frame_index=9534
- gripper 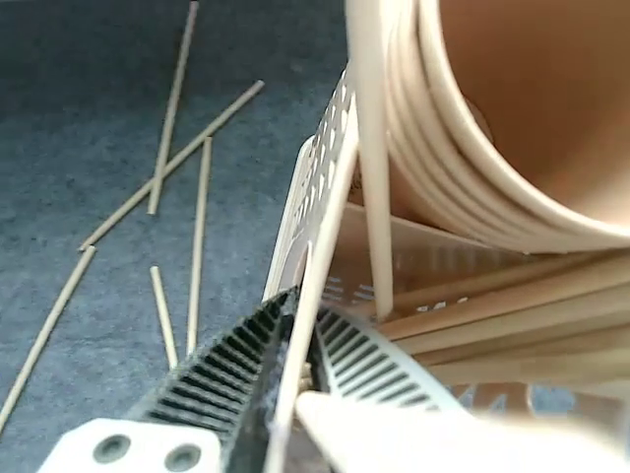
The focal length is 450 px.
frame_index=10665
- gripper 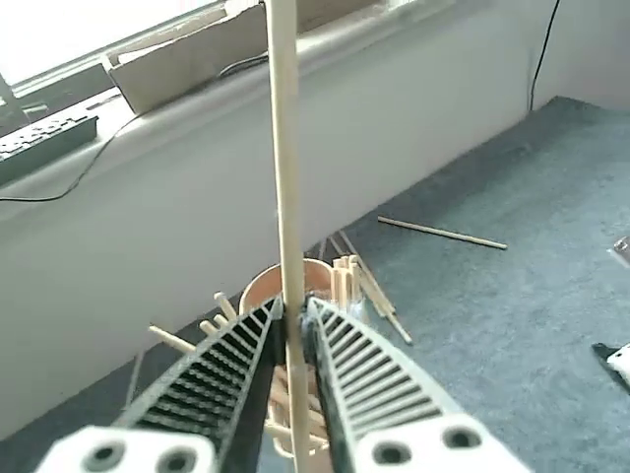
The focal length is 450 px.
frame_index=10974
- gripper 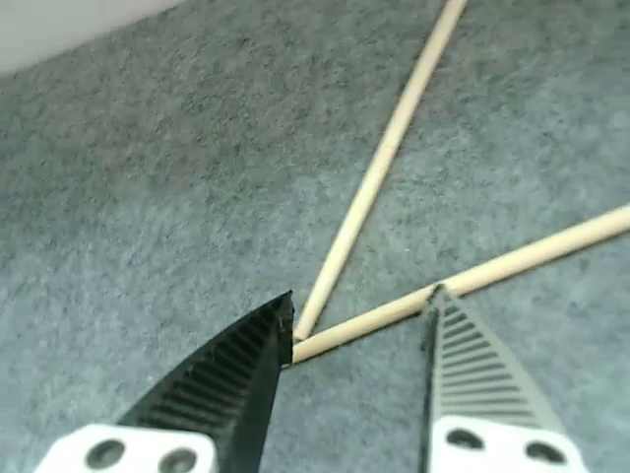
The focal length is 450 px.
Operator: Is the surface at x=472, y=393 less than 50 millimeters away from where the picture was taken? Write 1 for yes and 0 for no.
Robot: 0
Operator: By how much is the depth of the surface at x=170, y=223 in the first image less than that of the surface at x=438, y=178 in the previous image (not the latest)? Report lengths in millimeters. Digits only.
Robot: 324
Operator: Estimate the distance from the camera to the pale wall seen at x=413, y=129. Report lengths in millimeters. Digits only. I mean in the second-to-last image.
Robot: 712
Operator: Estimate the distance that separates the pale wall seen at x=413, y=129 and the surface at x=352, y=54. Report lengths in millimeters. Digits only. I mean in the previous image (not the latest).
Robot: 172
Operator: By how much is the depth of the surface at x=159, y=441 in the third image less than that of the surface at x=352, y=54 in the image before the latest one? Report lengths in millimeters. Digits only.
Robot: 529
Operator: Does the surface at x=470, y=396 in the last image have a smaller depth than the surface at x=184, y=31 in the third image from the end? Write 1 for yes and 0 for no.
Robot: 1
